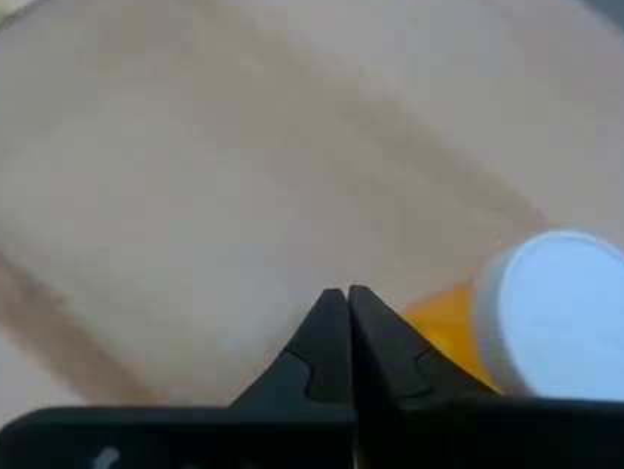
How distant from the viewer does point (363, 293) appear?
103 millimetres

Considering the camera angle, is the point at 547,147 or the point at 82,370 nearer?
the point at 547,147

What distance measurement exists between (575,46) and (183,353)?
16.7 centimetres

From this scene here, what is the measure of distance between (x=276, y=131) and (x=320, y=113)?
15 millimetres

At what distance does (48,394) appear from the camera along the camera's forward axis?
22.8cm

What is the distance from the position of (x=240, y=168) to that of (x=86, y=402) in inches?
6.69

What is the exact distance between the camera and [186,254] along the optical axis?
0.383 ft

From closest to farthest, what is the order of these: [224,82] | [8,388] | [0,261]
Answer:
[0,261] → [224,82] → [8,388]

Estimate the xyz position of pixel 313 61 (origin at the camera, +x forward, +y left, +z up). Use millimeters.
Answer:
(143, 0, 52)

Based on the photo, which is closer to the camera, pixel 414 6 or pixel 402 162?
pixel 402 162

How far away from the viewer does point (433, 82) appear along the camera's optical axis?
0.499 feet

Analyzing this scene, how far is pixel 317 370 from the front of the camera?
68 millimetres

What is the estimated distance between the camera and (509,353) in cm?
7.0

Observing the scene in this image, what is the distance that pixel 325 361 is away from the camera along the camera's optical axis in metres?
0.071

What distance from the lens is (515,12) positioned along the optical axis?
17.1 centimetres

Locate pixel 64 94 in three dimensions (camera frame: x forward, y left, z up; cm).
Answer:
(12.1, 6.4, 3.6)

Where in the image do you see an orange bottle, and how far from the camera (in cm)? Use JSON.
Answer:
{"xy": [555, 328], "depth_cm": 7.2}

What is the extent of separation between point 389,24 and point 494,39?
3.8cm
